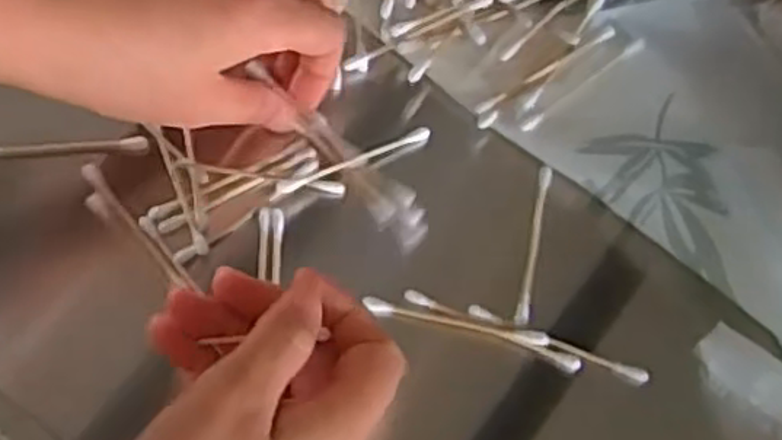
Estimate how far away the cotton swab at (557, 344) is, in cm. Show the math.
Endpoints: (467, 311), (648, 380)
True size ~ 7.4 cm
Size in pixels = sqrt((648 - 467)**2 + (380 - 311)**2) = 194 px
Focal length ~ 930 px
Depth = focal length * true size / size in pixels = 930 * 7.4 / 194 = 35.5 cm
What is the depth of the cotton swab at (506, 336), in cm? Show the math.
Endpoints: (362, 300), (582, 366)
True size ~ 8.9 cm
Size in pixels = sqrt((582 - 362)**2 + (366 - 300)**2) = 230 px
Depth = focal length * true size / size in pixels = 930 * 8.9 / 230 = 36.0 cm
